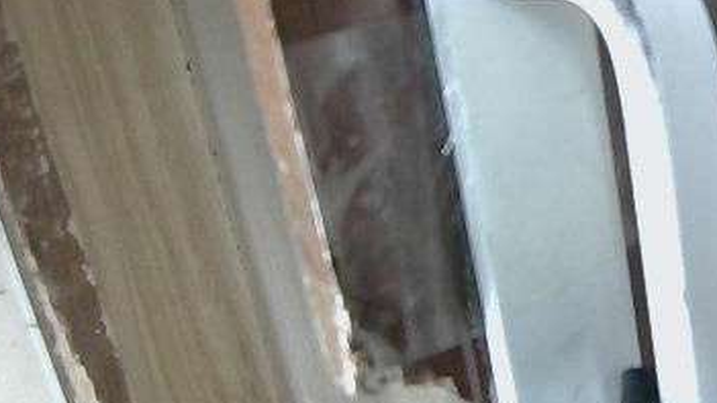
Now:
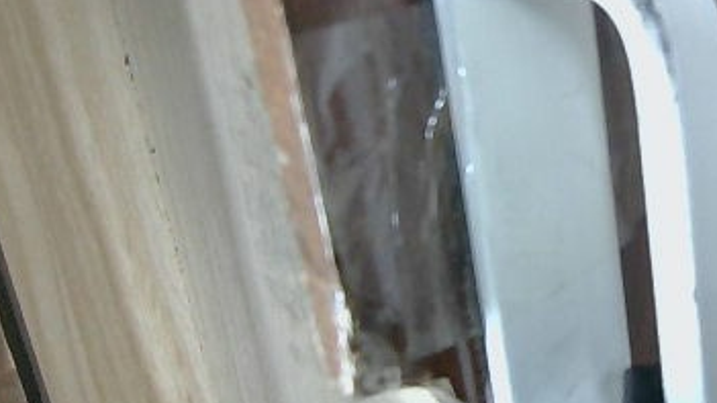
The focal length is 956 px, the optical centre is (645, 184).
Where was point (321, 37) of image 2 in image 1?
moved
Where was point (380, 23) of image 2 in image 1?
moved
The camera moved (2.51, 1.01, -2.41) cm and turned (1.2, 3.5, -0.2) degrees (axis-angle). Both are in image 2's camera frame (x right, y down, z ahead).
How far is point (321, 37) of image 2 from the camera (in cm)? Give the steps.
Match in image 1: it moved, so can't triangulate
Depth ≈ 11.5 cm
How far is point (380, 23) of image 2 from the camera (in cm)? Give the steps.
Match in image 1: it moved, so can't triangulate
Depth ≈ 11.9 cm
